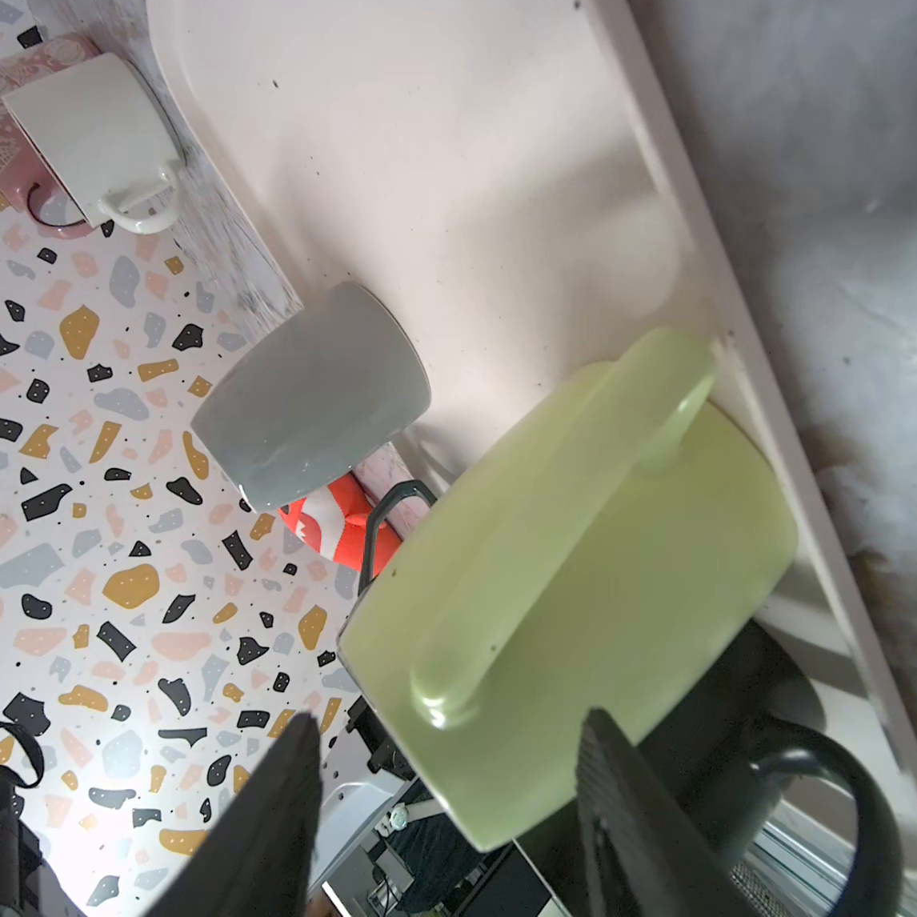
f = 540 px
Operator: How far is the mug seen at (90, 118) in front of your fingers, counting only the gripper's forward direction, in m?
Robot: 0.336
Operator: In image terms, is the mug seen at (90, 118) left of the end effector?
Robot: Yes
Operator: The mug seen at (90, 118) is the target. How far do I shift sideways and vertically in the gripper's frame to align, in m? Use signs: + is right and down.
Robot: -0.239, -0.103
